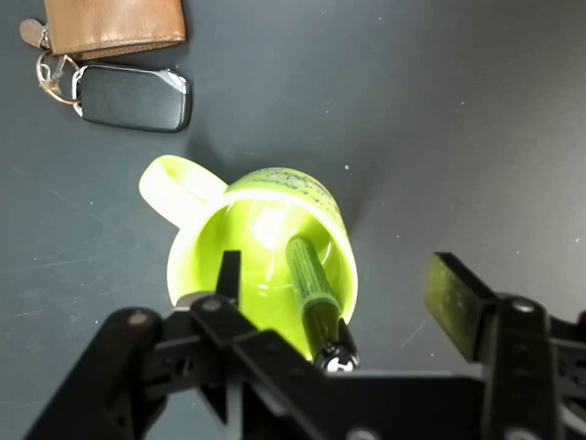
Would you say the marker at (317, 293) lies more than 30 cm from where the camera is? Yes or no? no
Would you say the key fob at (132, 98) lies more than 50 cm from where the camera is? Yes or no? no
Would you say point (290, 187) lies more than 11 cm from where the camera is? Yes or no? yes
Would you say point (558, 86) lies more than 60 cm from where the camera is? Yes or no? no
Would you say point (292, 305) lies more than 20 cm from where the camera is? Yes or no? yes
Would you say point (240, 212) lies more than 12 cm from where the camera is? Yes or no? yes
